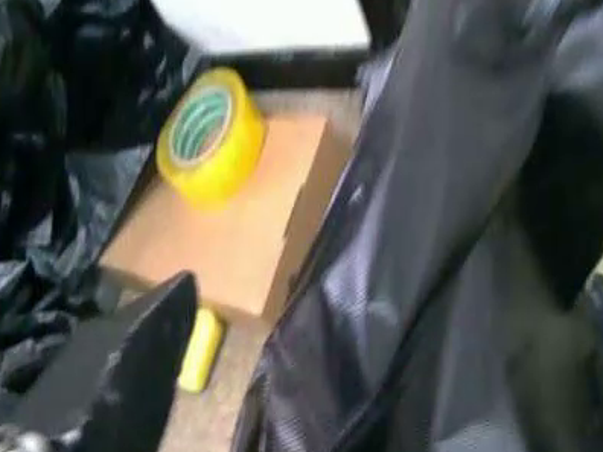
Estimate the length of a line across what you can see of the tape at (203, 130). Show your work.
Physical size ≈ 12.0 cm
Endpoints: (175, 108), (253, 170)
Size in the image = √((253 - 175)² + (170 - 108)²) = 100 px
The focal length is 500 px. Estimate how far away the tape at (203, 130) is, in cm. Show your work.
Depth = focal length · physical size / size in the image = 500 · 12.0 / 100 = 60.0 cm
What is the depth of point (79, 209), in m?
0.60
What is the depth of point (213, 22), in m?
0.65
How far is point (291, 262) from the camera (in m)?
0.53
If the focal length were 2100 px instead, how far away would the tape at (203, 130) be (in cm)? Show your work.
Depth = focal length · physical size / size in the image = 2100 · 12.0 / 100 = 252.0 cm
